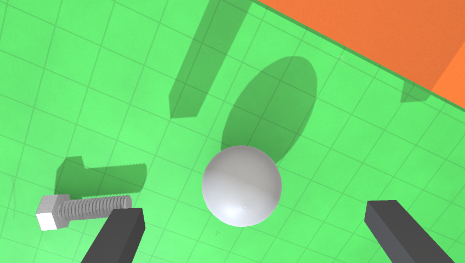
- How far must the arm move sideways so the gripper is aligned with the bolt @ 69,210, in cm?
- Left by 10.1 cm.
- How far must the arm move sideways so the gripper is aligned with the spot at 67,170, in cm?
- Left by 10.5 cm.
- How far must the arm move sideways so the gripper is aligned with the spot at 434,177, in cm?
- Right by 11.4 cm.
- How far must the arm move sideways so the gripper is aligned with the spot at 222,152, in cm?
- Left by 1.6 cm.
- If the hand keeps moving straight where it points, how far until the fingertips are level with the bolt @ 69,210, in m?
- 0.019 m.
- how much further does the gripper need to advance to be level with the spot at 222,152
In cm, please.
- 1.8 cm.
